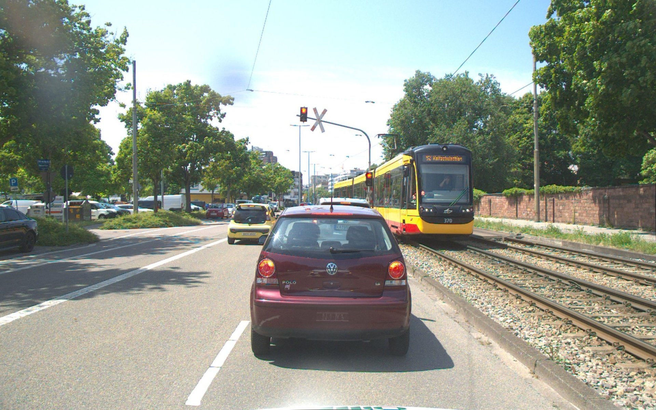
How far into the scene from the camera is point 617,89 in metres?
21.1

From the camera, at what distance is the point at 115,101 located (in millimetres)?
25835

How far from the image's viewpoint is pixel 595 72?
21.9m

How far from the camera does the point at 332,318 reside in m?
5.01

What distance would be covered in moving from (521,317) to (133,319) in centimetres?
522

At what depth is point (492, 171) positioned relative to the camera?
2704 inches

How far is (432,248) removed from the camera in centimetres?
1922

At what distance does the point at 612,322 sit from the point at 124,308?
674cm

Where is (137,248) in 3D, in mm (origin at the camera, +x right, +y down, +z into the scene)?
(-6577, 1518, 18569)

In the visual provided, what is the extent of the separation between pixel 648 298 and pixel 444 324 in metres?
3.48

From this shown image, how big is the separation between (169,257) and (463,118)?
58.8 m

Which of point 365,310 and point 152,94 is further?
point 152,94

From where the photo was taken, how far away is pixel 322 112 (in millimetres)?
29630

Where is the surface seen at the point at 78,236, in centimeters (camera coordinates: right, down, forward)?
(-1031, 136, 2231)

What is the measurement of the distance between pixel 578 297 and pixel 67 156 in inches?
1588

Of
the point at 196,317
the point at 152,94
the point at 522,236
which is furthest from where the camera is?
the point at 152,94

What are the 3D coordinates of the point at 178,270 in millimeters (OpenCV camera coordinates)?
(-3481, 1459, 12375)

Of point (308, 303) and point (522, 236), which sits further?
point (522, 236)

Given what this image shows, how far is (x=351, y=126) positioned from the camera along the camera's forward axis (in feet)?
99.1

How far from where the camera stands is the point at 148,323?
6883 millimetres

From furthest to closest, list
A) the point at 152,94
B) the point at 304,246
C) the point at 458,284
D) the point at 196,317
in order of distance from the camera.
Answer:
the point at 152,94 > the point at 458,284 > the point at 196,317 > the point at 304,246

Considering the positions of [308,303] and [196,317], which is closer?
[308,303]

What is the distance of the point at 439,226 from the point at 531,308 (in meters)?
11.1
